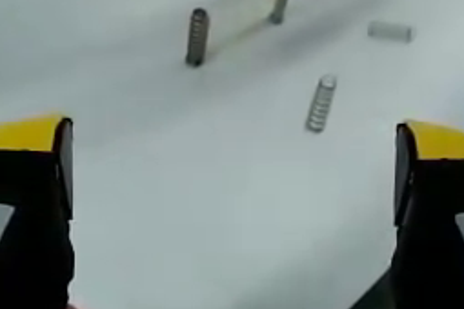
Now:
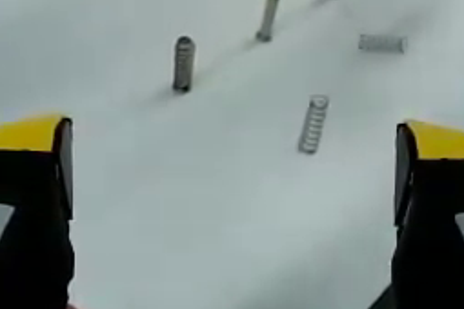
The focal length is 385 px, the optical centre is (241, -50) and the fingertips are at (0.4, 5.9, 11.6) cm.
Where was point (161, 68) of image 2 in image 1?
[174, 41]
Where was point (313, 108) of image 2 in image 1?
[322, 88]
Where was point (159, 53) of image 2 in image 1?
[174, 28]
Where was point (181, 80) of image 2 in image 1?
[194, 54]
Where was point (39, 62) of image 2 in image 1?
[53, 36]
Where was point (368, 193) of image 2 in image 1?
[369, 188]
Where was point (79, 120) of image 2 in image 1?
[80, 116]
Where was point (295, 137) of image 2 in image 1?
[303, 115]
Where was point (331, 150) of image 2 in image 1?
[336, 128]
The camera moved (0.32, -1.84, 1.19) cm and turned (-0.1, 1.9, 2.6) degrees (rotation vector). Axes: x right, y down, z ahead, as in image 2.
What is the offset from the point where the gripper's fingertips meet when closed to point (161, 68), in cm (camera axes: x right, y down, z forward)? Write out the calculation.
Same point in image 1: (174, 41)
Lens distortion: too large to triangulate
Depth: about 32.1 cm
Right of the camera: about -7.0 cm
Down from the camera: about 10.3 cm
Offset = (right, down, depth) - fingertips = (-7.0, 10.3, 32.1) - (0.4, 5.9, 11.6) = (-7.4, 4.4, 20.5) cm
Would the fingertips close on that exact spot? no
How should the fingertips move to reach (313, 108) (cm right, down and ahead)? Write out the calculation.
Same point in image 1: (322, 88)
Lens distortion: too large to triangulate
Depth: about 30.1 cm
Right of the camera: about 6.1 cm
Down from the camera: about 13.3 cm
Offset = (right, down, depth) - fingertips = (6.1, 13.3, 30.1) - (0.4, 5.9, 11.6) = (5.7, 7.4, 18.5) cm
Would the fingertips close on that exact spot? no
